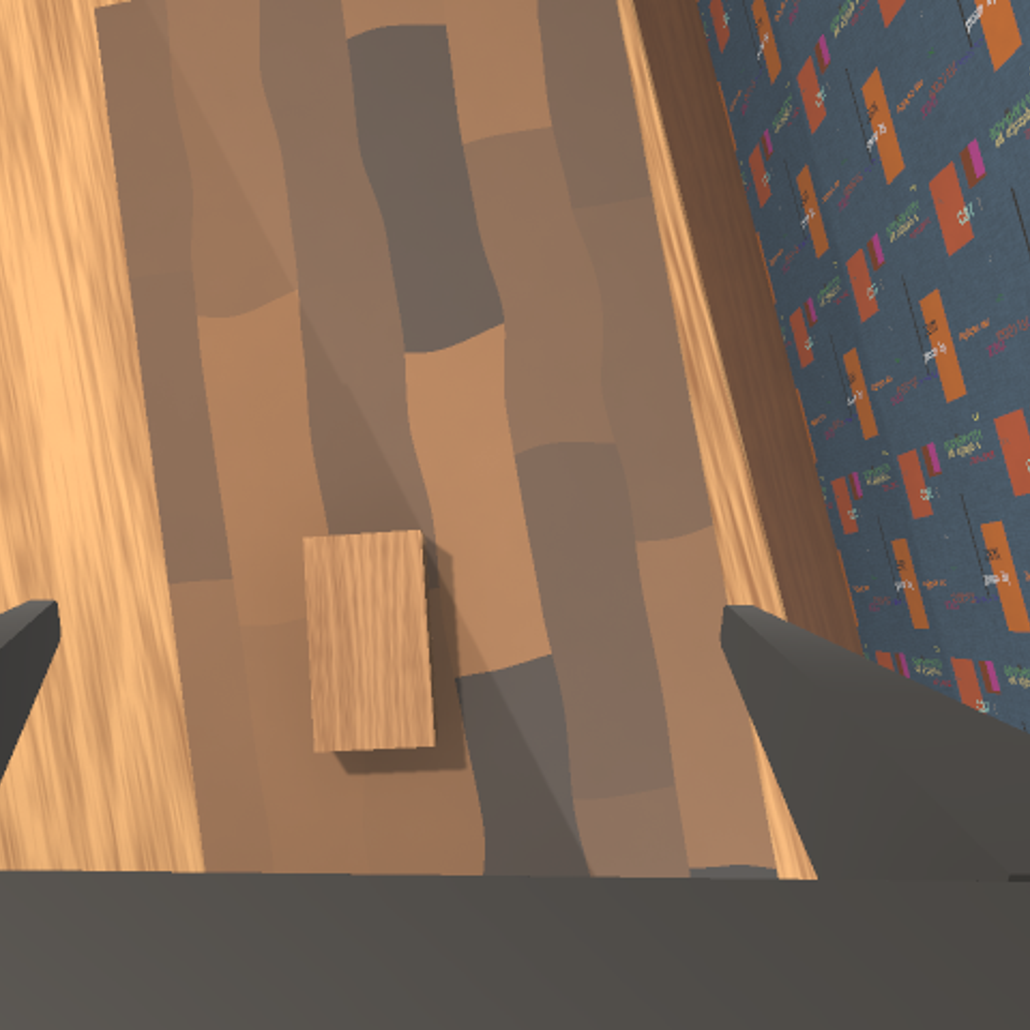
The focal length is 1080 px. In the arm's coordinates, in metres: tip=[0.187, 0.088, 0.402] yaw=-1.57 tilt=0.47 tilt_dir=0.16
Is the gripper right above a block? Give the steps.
Block: at (370, 642)
Going straight down, the gripper lands at: (449, 617)
Offset right in the image ≈ -0.032 m
Offset up in the image ≈ -0.010 m
Image right, in the arm's axes = (cos(yaw), sin(yaw)) = (cos(-1.57), sin(-1.57)) = (0.001, -1.000)
Image up, in the arm's axes = (-sin(yaw), cos(yaw)) = (1.000, 0.001)
Move = offset right × image right + offset up × image up = -0.032 × (0.001, -1.000) + (-0.010) × (1.000, 0.001) = (-0.010, 0.032) m
Goal = tip + move = (0.187, 0.088) + (-0.010, 0.032) = (0.177, 0.120) m
Distance to move = √((-0.010)² + 0.032²) = 0.034 m
Lined up (within 0.02 m)? 0.034 ≥ 0.02, so no
